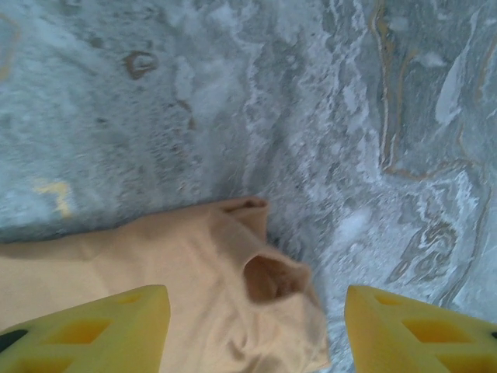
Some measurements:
Operator: How far do I need to slide sideways to line up with the tan-orange cloth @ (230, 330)? Measure in cm. Positive means left.
Robot: 1.2
Operator: Work out how far the tan-orange cloth is from the camera's viewpoint. Measure in cm.
Robot: 14.7
